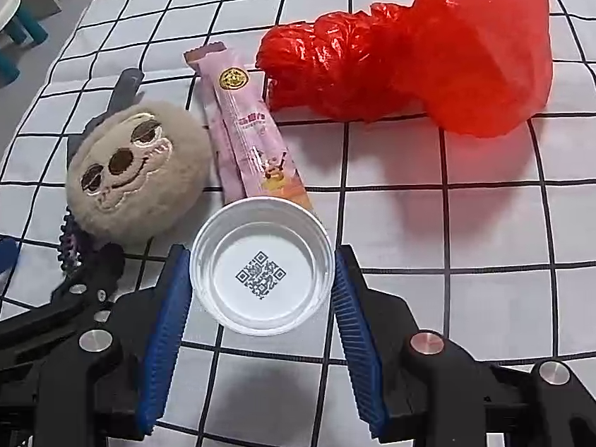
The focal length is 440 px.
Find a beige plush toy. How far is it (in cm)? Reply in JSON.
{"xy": [138, 171], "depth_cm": 18.6}
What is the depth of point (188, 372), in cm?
17.0
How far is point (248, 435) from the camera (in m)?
0.148
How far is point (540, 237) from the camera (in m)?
0.155
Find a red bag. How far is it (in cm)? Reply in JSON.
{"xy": [467, 49], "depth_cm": 14.0}
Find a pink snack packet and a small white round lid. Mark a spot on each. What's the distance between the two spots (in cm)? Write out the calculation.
Pink snack packet: at (267, 167), depth ≈ 19.2 cm
Small white round lid: at (263, 257), depth ≈ 12.8 cm
Offset across the image ≈ 2.6 cm
Depth offset = 19.2 − 12.8 = 6.4 cm
Straight-line distance = √(offset across the image² + depth offset²) = √(2.6² + 6.4²) = 6.9 cm
